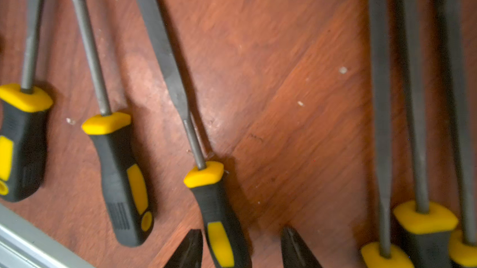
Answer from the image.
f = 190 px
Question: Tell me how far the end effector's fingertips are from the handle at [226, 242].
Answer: 1.5 centimeters.

